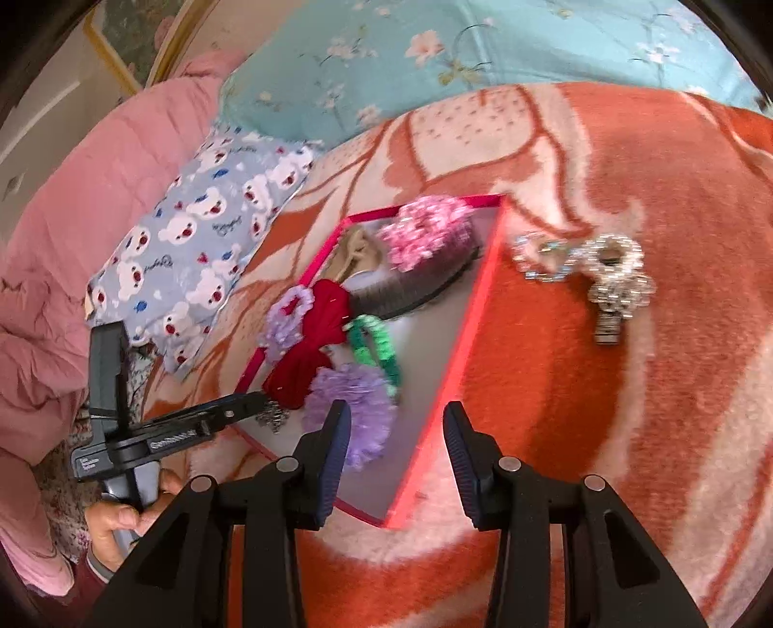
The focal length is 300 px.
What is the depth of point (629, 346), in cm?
15.5
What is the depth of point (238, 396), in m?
0.220
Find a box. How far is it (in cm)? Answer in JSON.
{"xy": [430, 338], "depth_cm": 23.1}
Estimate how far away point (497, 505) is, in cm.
6.6
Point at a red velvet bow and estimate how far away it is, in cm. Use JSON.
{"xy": [288, 382], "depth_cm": 25.3}
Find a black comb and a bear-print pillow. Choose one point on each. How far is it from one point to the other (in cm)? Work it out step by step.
Black comb: at (404, 293), depth ≈ 25.8 cm
Bear-print pillow: at (173, 271), depth ≈ 39.8 cm
Gap across the image ≈ 38.7 cm
Depth gap = 39.8 − 25.8 = 14.0 cm
Distance = √(gap across the image² + depth gap²) = √(38.7² + 14.0²) = 41.2 cm
